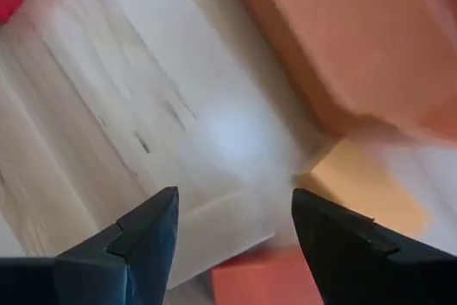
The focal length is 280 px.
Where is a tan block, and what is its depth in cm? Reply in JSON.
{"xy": [219, 220], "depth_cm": 16.8}
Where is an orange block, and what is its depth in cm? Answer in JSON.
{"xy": [363, 194], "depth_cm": 14.2}
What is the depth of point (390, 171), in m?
0.173
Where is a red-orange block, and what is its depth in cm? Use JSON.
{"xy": [267, 277], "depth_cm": 14.2}
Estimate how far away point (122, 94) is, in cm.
17.9
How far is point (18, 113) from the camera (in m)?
0.176
